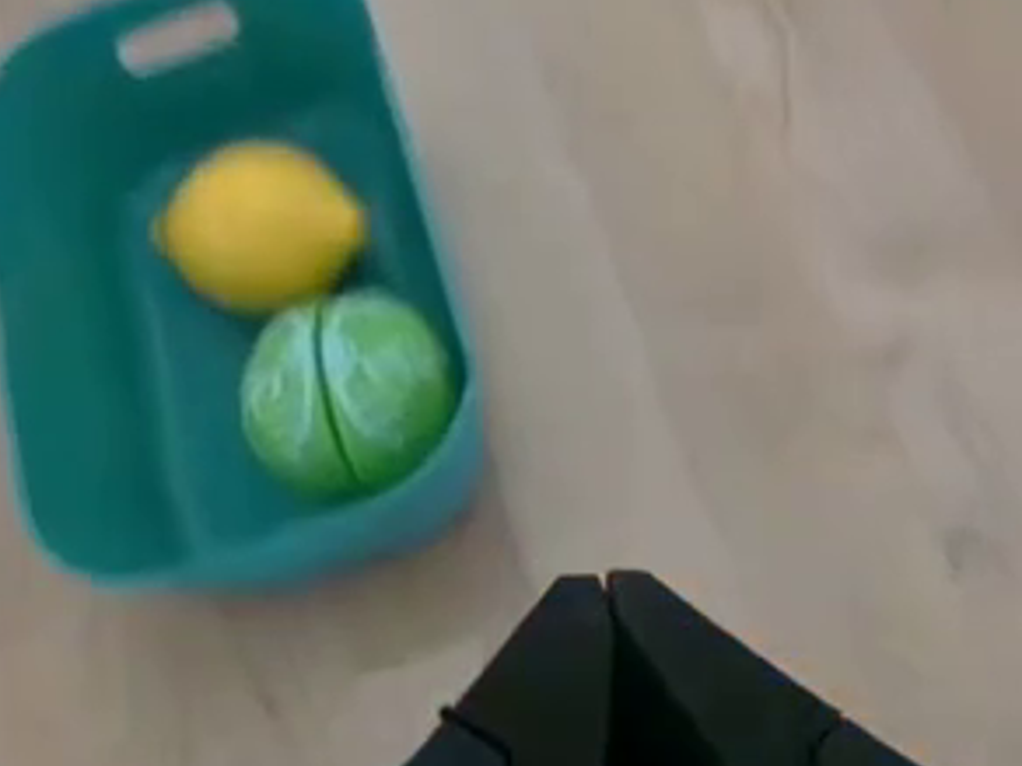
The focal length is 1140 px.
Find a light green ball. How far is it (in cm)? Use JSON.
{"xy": [348, 379], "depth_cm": 25.9}
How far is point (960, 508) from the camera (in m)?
0.265
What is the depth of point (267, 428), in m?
0.266
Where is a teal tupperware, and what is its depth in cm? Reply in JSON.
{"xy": [159, 508], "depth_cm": 29.6}
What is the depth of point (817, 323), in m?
0.287
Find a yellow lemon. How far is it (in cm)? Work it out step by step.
Pixel: (260, 229)
Edge pixels: (201, 290), (324, 166)
Size in pixels = √((324 - 201)² + (290 - 166)²) = 175 px
True size ≈ 4.5 cm
Depth = focal length × true size / size in pixels = 1140 × 4.5 / 175 = 29.3 cm
